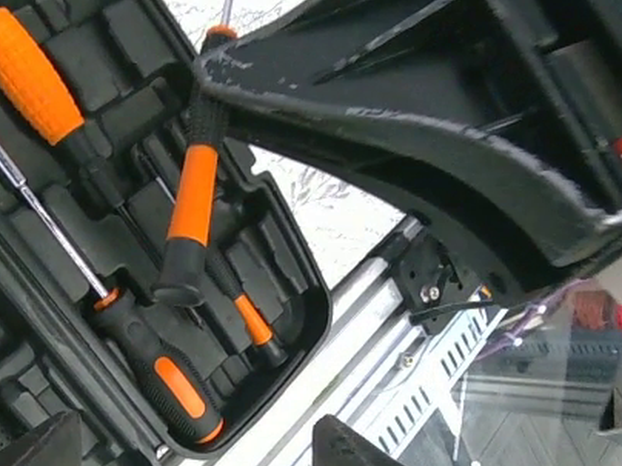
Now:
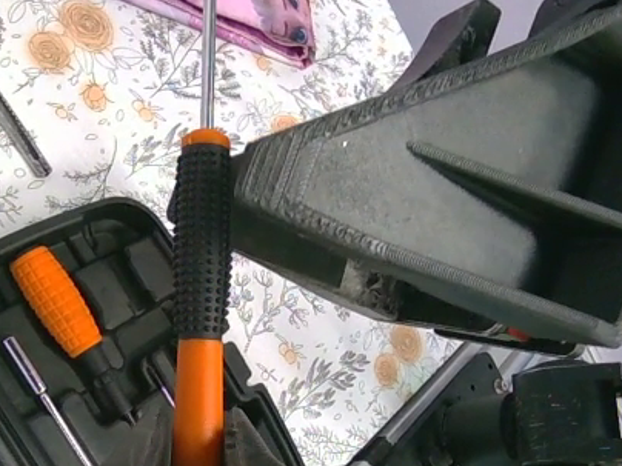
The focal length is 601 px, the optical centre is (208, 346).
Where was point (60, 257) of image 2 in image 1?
[27, 23]
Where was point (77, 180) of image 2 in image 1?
out of view
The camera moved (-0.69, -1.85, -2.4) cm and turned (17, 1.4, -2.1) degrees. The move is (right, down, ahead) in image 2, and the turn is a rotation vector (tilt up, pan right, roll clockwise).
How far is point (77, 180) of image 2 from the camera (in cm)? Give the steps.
Same point in image 1: out of view, so can't triangulate
Depth by eye ≈ 38.1 cm
